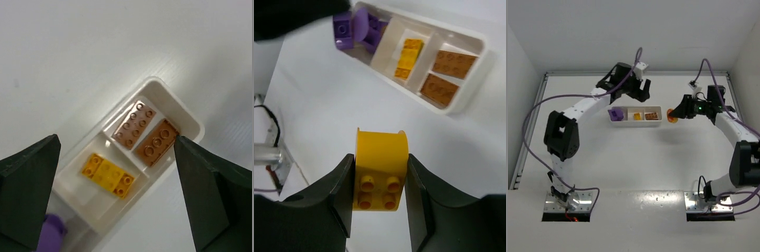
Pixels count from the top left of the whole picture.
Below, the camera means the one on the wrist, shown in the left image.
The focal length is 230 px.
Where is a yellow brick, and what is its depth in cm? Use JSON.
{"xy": [108, 175], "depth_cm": 28.8}
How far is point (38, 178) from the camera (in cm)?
11.6
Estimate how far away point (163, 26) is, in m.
0.346
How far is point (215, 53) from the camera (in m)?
0.355
